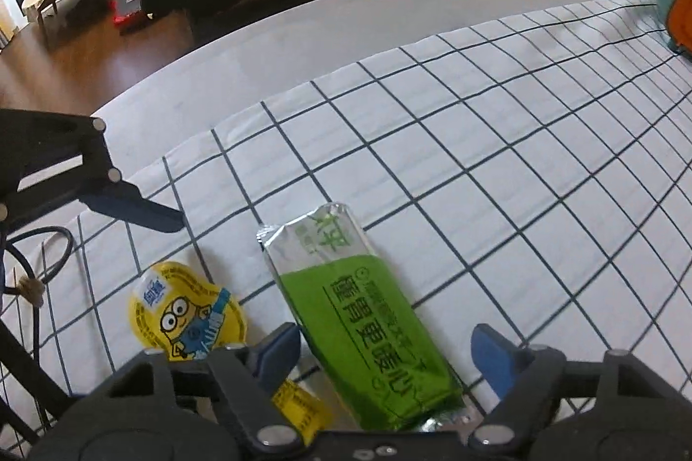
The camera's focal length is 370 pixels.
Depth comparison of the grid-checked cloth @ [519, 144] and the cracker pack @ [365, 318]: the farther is the grid-checked cloth.
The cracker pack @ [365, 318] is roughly 5 cm across.
